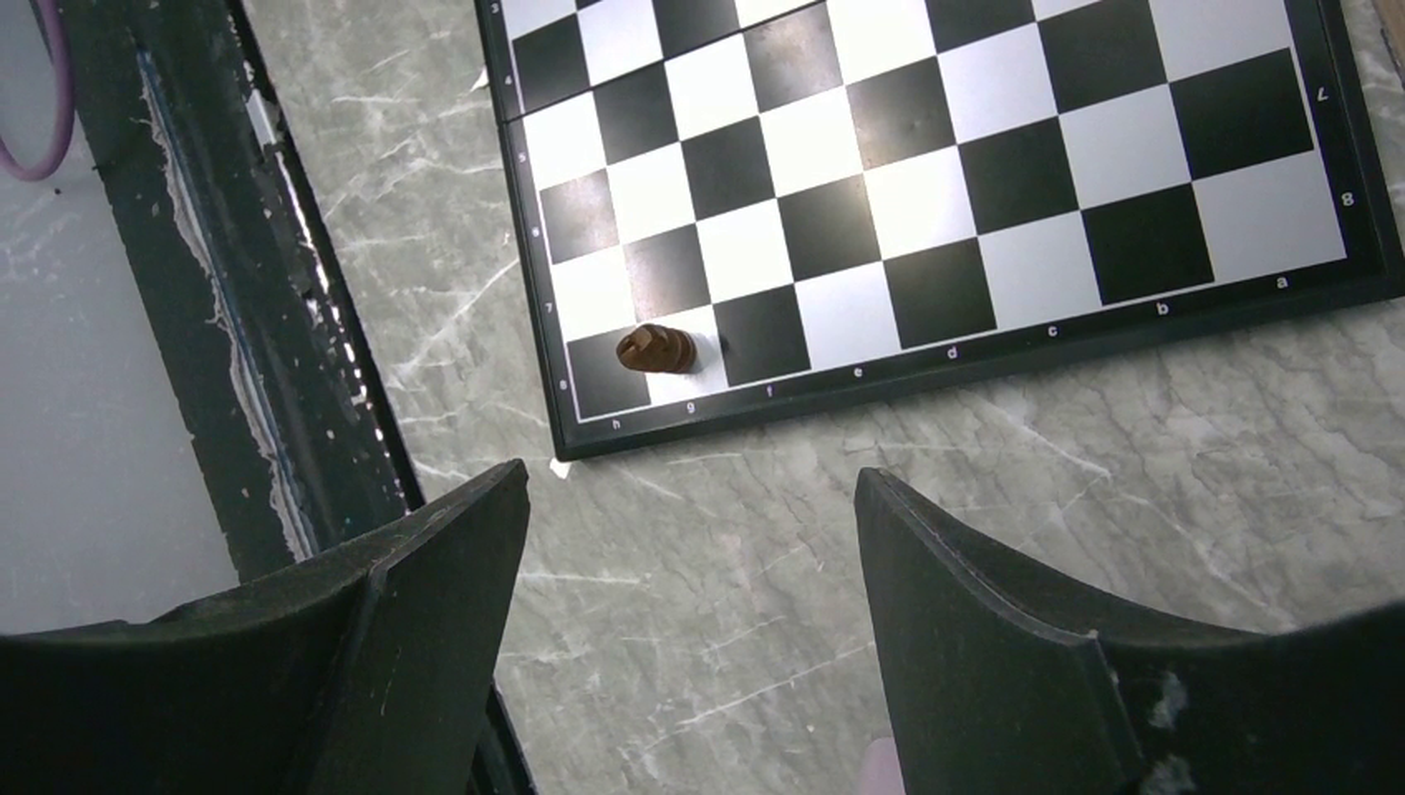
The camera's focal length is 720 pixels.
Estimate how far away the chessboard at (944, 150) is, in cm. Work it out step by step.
Physical size ≈ 28.0 cm
Edge pixels: (518, 231), (1355, 72)
Size in the image = √((1355 − 518)² + (231 − 72)²) = 852 px
Depth = focal length × physical size ÷ size in the image = 720 × 28.0 ÷ 852 = 23.7 cm
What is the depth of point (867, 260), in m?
0.248
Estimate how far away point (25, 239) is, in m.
0.418
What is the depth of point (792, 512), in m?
0.275
